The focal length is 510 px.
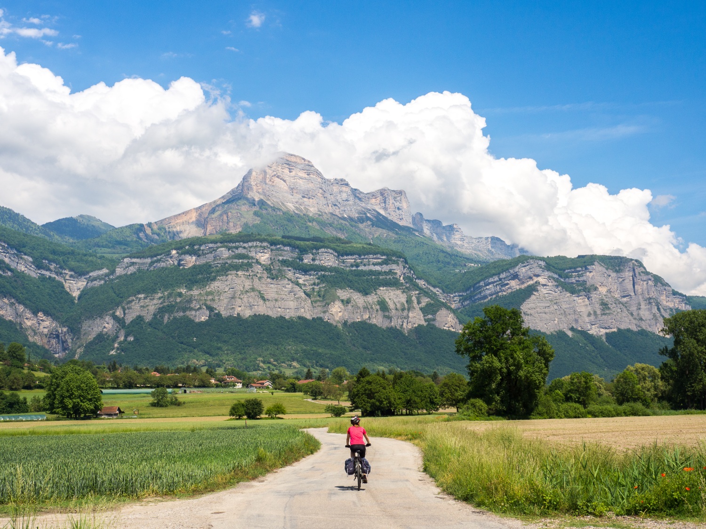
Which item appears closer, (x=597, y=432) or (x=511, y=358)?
(x=597, y=432)

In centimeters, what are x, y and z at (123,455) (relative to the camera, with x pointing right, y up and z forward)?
(-1125, -935, 2511)

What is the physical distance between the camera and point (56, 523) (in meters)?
12.2

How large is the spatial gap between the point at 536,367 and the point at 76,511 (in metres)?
50.6

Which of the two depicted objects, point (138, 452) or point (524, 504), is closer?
point (524, 504)

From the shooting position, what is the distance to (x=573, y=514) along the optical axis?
1318 centimetres

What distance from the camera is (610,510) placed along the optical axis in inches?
518

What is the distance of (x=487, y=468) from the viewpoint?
1585 centimetres

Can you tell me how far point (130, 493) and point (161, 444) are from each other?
1738 centimetres

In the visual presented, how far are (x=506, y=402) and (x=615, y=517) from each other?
4821 cm

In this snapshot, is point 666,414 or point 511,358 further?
point 666,414

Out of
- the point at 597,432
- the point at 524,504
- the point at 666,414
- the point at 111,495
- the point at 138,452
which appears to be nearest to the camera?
the point at 524,504

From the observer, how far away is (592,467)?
1491cm

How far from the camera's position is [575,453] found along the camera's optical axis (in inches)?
653

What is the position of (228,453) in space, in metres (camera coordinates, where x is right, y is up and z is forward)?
(-6.01, -9.20, 24.89)

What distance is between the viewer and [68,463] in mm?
21188

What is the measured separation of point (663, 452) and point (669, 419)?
45329 millimetres

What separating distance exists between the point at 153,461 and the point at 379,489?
9.79 metres

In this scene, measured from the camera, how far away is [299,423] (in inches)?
3002

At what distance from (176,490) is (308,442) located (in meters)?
19.3

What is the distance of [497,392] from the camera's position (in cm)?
5828

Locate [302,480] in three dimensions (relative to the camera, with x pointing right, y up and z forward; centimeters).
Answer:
(-204, -879, 2089)

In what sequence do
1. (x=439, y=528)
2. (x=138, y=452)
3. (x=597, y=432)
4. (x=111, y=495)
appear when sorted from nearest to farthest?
(x=439, y=528) → (x=111, y=495) → (x=138, y=452) → (x=597, y=432)
